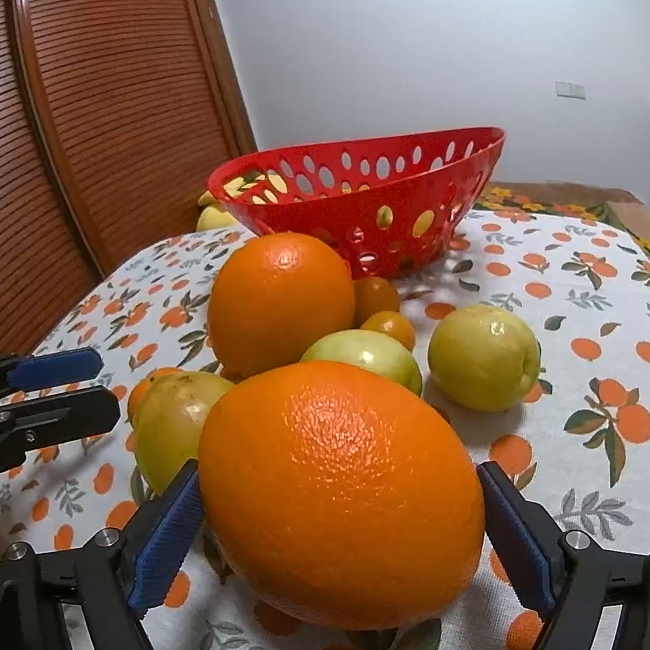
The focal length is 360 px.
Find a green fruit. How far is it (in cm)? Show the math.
Position in the image: (375, 351)
Endpoints: (318, 340), (419, 369)
Size in the image = √((419 − 318)² + (369 − 340)²) = 105 px
Actual size ≈ 4.7 cm
Distance = focal length × actual size ÷ size in the image = 360 × 4.7 ÷ 105 = 16.1 cm
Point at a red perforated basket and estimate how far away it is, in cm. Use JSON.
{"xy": [387, 202], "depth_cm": 18.8}
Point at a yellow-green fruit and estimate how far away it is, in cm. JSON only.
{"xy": [485, 357], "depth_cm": 14.1}
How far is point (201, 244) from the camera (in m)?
0.45
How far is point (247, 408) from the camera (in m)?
0.09
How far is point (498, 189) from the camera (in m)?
1.15
